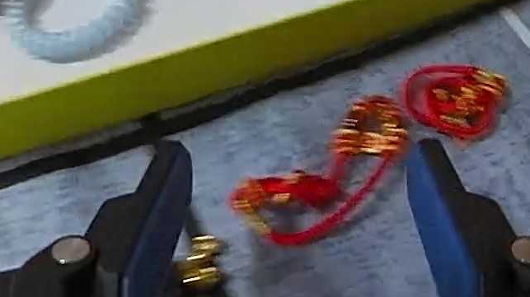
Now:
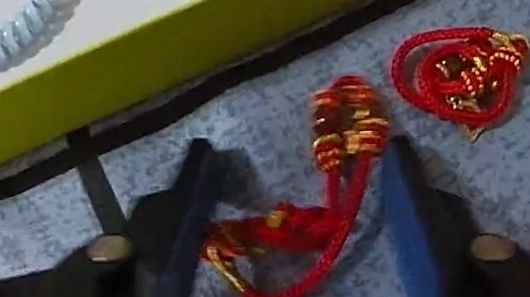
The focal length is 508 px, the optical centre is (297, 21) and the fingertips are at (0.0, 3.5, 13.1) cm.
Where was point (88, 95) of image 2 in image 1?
[160, 88]
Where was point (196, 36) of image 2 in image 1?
[254, 52]
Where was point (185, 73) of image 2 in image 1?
[243, 79]
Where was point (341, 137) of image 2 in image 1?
[360, 135]
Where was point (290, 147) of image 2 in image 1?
[323, 141]
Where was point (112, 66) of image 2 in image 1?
[184, 67]
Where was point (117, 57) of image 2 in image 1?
[190, 61]
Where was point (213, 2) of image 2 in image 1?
[270, 28]
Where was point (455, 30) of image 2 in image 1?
[451, 67]
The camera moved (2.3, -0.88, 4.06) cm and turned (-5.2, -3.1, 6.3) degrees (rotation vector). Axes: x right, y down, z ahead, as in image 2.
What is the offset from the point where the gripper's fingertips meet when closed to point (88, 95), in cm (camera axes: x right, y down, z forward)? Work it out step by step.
In image 1: (160, 88)
Lens distortion: too large to triangulate
Depth by eye ≈ 11.7 cm
Right of the camera ≈ -5.1 cm
Down from the camera ≈ 1.8 cm
From the fingertips = (right, down, depth) - fingertips = (-5.1, 1.8, 11.7) - (0.0, 3.5, 13.1) = (-5.1, -1.7, -1.4) cm
Is that point where the fingertips would close? no
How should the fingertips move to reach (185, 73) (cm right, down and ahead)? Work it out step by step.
In image 1: (243, 79)
Lens distortion: small
Corrected for the turn = (243, 79) rotated by (5.2, 3.1, -6.3) degrees = (275, 37)
Parallax in x = 275 - 185 = 90 px
Pixels from centre = 275 - 297 = -22 px
Depth = (focal length · move right - pixels from centre · move ahead) / parallax = (508 · 2.3 - (-22) · 4.06) / 90 = (1168.4 - (-89.32)) / 90 = 1257.72 / 90 = 14.0 cm
Right of the camera = (x - centre x) · depth / focal length = (185 - 297) · 14.0 / 508 = -3.1 cm
Down from the camera = (y - centre y) · depth / focal length = (73 - 21) · 14.0 / 508 = 1.4 cm
From the fingertips = (right, down, depth) - fingertips = (-3.1, 1.4, 14.0) - (0.0, 3.5, 13.1) = (-3.1, -2.1, 0.9) cm
Is that point where the fingertips would close? maybe
